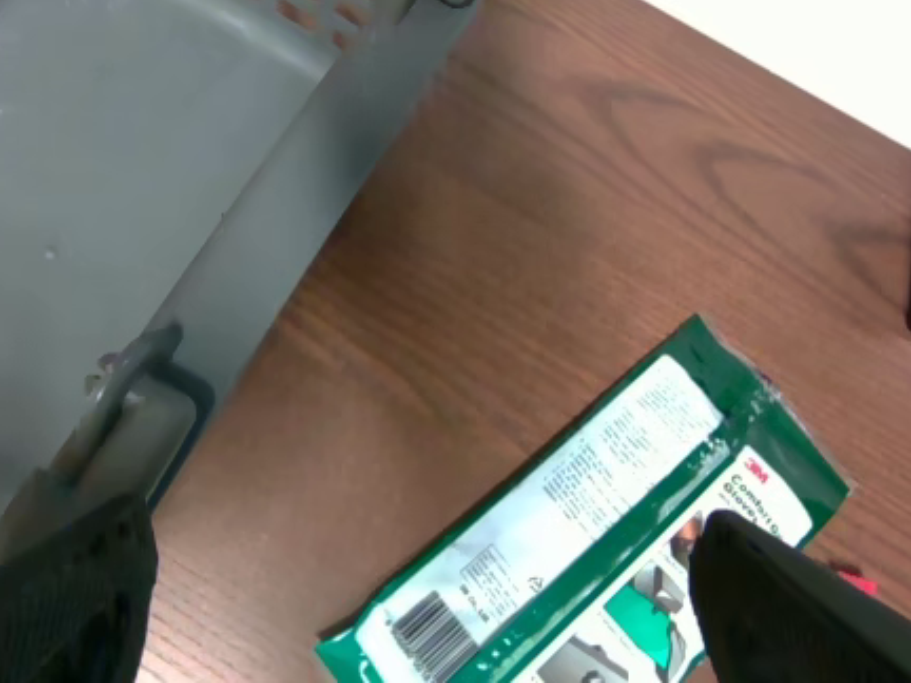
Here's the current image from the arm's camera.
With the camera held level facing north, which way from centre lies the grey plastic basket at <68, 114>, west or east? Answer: west
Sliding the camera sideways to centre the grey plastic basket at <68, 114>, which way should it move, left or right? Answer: left
